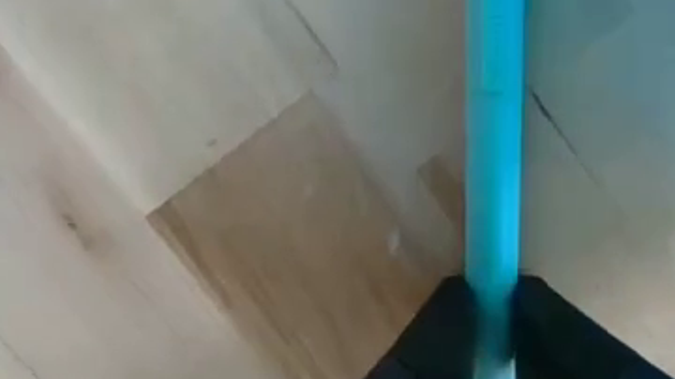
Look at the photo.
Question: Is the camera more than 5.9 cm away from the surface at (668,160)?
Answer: Yes

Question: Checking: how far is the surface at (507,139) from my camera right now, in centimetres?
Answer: 9.0 cm from the camera.

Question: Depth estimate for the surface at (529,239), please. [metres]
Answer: It's about 0.098 m away.

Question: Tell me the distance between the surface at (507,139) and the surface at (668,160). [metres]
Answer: Around 0.028 m.

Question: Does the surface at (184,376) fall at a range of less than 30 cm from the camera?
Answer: Yes

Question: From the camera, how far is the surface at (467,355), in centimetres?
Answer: Its depth is about 7.5 cm.

